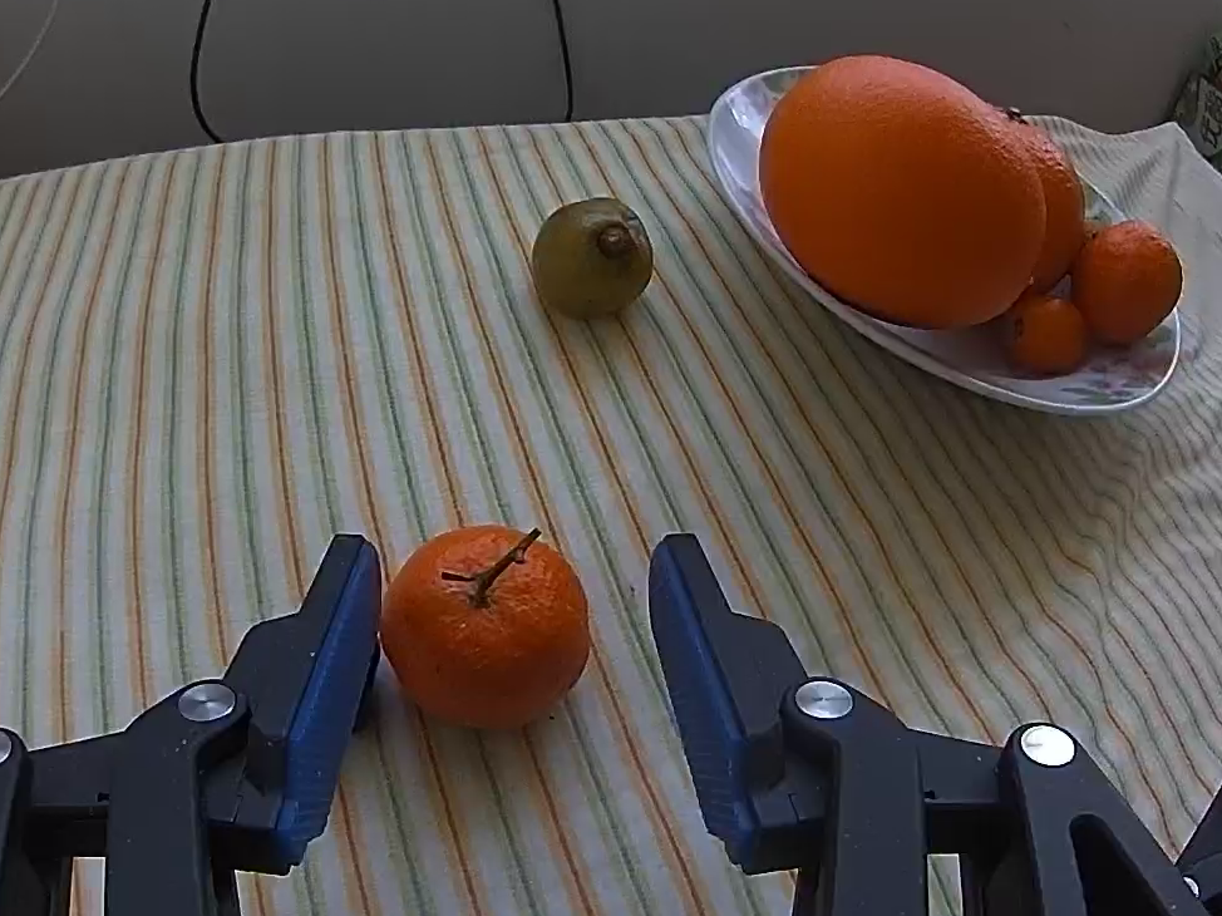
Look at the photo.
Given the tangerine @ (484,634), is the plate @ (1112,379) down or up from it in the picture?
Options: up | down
up
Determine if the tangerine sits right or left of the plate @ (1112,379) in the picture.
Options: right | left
left
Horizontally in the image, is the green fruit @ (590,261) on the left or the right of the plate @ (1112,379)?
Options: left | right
left
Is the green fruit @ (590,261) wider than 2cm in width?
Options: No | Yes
Yes
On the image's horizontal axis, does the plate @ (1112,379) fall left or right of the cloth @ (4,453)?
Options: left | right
right
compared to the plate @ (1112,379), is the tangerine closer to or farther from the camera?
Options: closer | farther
closer
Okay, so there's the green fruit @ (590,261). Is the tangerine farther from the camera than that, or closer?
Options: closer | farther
closer
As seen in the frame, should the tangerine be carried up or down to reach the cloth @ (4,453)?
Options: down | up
up
